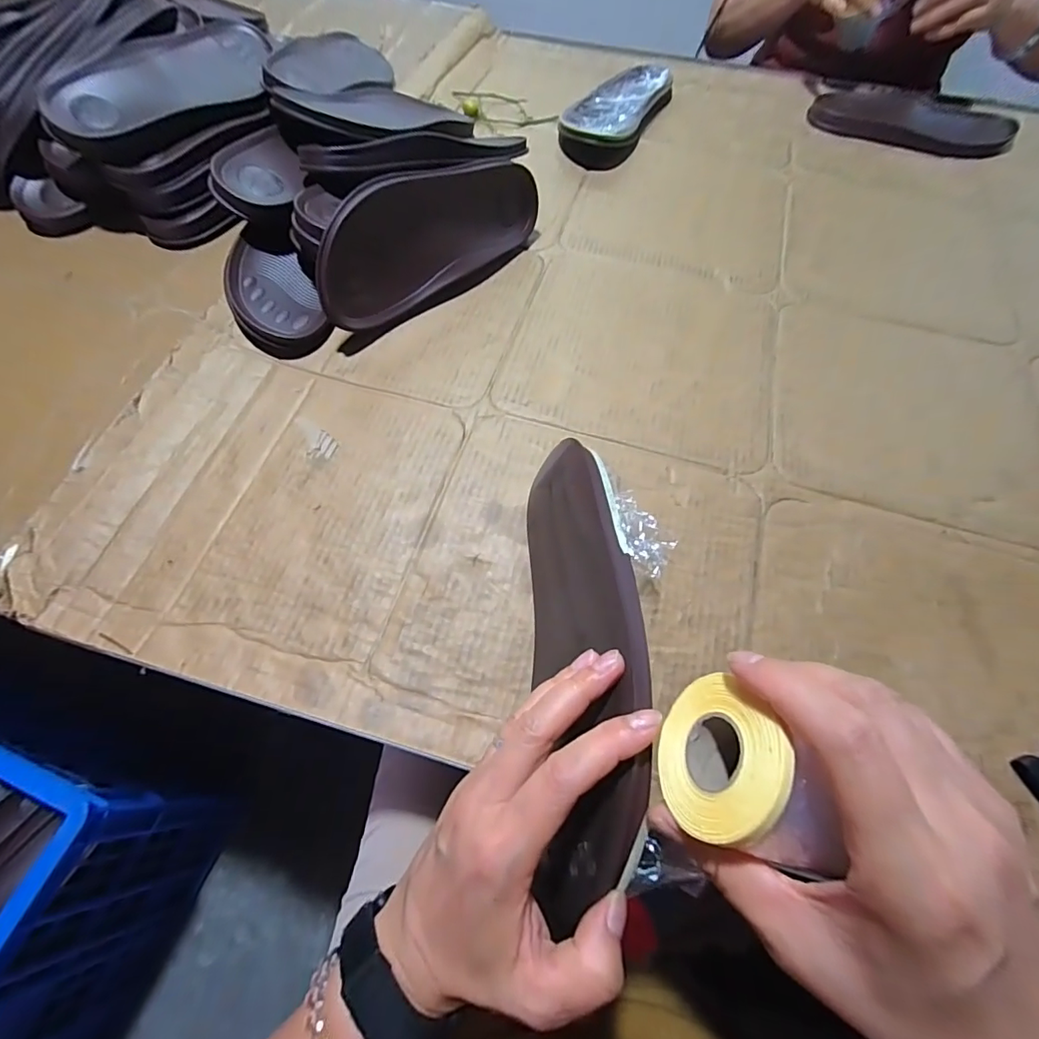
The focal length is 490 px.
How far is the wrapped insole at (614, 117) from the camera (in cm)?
64.1
